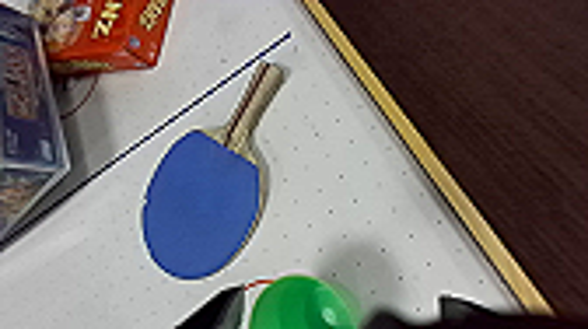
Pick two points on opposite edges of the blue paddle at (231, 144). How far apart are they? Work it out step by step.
Physical size ≈ 22.1 cm
Edge pixels: (168, 272), (271, 65)
Size in the image = √((271 − 168)² + (272 − 65)²) = 231 px
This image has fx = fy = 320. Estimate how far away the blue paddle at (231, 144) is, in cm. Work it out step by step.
Depth = focal length × physical size / size in the image = 320 × 22.1 / 231 = 30.6 cm
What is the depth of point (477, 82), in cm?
90.3
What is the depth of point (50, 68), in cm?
41.9
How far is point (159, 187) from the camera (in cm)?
32.7
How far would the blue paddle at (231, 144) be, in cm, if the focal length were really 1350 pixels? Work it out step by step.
Depth = focal length × physical size / size in the image = 1350 × 22.1 / 231 = 129.2 cm
